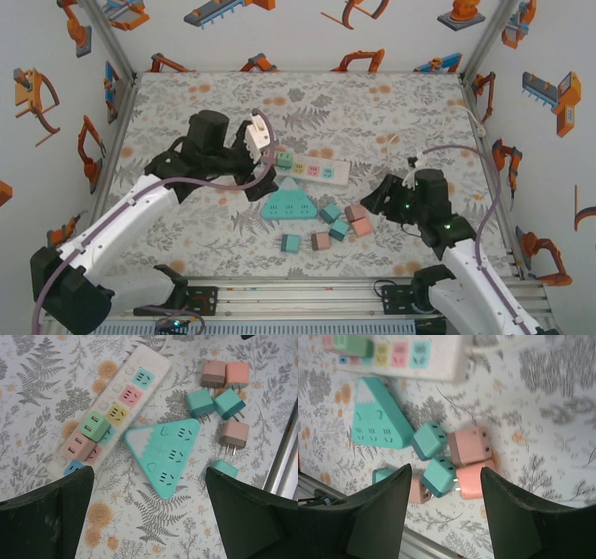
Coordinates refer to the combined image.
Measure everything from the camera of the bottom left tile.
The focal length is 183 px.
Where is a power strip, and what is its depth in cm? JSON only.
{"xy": [122, 394], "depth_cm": 33.9}
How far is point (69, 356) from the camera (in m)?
0.390
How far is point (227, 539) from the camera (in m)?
0.106
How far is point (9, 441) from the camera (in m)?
0.369
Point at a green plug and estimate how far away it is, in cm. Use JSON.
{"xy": [94, 426], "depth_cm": 28.6}
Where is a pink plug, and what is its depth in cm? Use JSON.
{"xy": [77, 447], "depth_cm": 28.2}
